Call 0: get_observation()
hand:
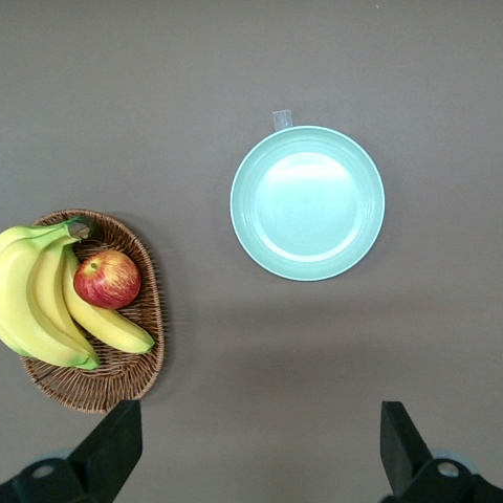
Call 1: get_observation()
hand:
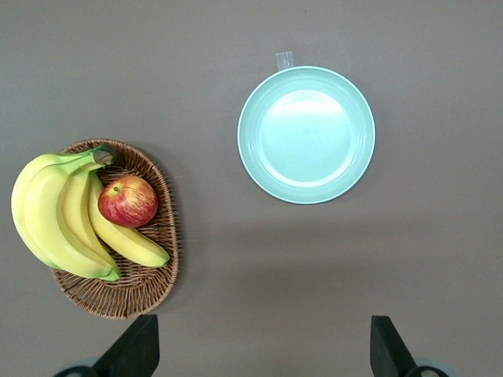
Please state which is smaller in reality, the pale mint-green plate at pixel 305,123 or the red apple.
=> the red apple
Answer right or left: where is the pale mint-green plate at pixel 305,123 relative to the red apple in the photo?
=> right
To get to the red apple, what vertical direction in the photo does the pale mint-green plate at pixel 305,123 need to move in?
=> down
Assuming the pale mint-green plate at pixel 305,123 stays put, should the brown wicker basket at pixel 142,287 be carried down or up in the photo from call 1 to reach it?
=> up
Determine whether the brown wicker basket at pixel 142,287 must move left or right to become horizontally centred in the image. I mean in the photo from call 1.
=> right
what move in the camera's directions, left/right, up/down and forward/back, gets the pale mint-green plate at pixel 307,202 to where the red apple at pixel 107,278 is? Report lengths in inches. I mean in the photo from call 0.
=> left by 9.7 in, down by 3.9 in, back by 1.7 in
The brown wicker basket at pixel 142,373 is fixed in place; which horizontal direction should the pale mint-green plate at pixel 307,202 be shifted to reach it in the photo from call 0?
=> left
